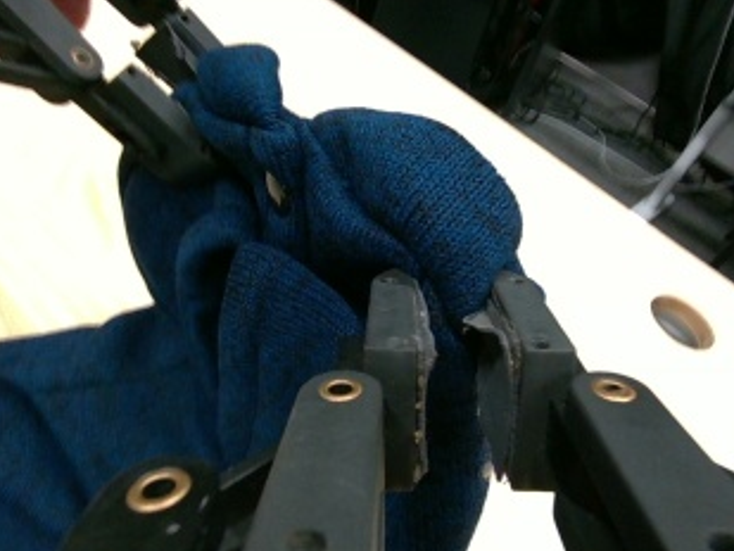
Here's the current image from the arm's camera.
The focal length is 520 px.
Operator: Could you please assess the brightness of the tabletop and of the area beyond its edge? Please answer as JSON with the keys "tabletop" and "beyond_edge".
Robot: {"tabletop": "very bright, partly washed out", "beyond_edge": "dark"}
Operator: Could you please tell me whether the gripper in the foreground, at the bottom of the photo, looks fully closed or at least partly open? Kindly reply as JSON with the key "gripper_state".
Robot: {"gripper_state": "partly open"}
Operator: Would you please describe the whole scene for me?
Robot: A dark blue knitted fabric item is bunched up over a pale tabletop, with the dark jaws of a gripper in the foreground. Another dark mechanical gripper touches the fabric at the upper left. Beyond the table's edge there is a dark, cluttered area with some cables, and a round hole is visible in the tabletop on the right.
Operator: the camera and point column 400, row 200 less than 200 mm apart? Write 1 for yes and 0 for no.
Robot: 1
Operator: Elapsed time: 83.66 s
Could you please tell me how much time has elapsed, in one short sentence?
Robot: The elapsed time is 83.66 s.
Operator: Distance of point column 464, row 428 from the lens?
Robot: 97 mm
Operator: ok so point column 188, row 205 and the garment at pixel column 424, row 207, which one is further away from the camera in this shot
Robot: point column 188, row 205
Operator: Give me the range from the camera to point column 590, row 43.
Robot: 2059 mm
